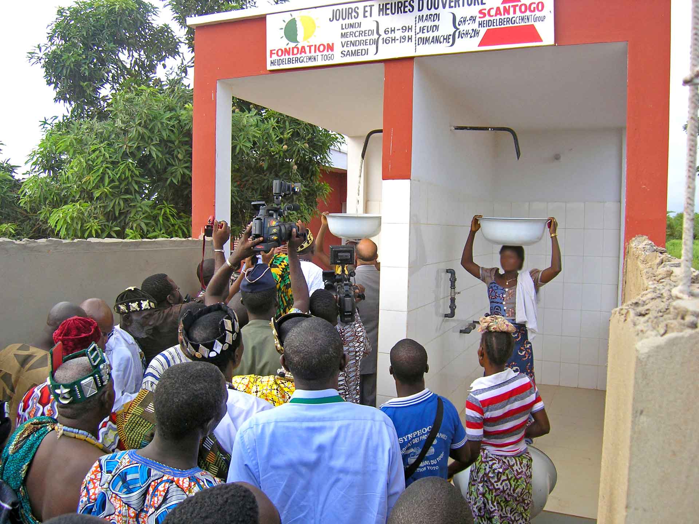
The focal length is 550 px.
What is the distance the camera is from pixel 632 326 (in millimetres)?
1167

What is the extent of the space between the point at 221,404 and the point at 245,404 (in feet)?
1.37

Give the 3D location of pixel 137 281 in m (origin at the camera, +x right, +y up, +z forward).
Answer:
(-1.62, -0.15, 4.20)

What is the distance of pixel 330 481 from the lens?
168cm

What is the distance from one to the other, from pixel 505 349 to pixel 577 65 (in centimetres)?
257

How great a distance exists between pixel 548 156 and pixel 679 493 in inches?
237

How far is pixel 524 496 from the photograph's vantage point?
104 inches

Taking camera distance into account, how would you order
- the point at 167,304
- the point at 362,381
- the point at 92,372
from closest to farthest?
the point at 92,372 → the point at 167,304 → the point at 362,381

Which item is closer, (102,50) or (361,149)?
(361,149)

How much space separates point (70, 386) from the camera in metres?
1.79

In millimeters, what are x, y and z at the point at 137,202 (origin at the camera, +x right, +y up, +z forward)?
(-2652, 741, 6895)

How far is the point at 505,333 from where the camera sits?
8.86 ft

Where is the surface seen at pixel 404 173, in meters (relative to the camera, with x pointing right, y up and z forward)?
(0.39, 0.64, 3.97)

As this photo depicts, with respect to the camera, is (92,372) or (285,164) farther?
(285,164)

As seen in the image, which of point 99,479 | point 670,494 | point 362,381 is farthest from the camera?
point 362,381

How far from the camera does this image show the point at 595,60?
13.1 ft

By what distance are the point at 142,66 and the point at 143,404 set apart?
1225cm

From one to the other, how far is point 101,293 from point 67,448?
2.35 m

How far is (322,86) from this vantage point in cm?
492

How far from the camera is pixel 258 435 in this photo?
1.68 meters

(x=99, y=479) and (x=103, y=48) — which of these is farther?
(x=103, y=48)

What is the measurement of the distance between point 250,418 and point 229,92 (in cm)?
399

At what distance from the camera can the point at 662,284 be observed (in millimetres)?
1610
